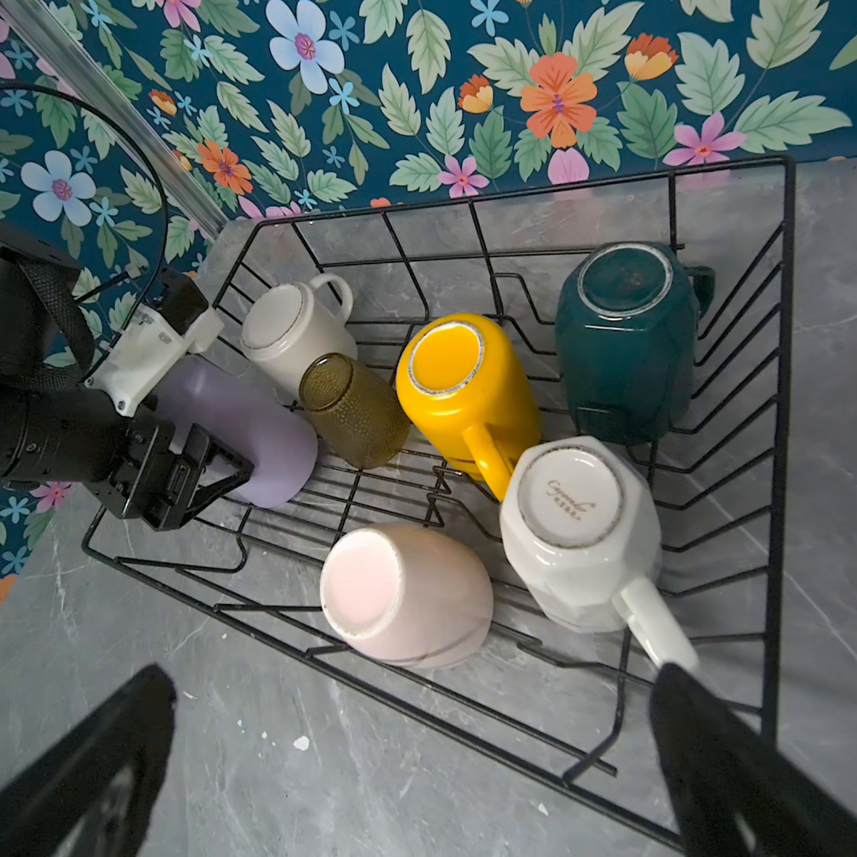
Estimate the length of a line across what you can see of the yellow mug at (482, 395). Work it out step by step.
Real span ≈ 7.1 cm
Opposite edges: (430, 443), (519, 362)
Span in the image = √((519 - 430)² + (443 - 362)²) = 120 px
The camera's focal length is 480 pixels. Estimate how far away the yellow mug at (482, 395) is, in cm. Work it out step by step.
Distance = focal length × real span / span in the image = 480 × 7.1 / 120 = 28.4 cm
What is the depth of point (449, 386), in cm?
29.0
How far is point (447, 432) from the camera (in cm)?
29.3
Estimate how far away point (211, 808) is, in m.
0.369
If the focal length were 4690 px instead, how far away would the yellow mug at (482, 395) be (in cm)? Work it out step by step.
Distance = focal length × real span / span in the image = 4690 × 7.1 / 120 = 277.5 cm
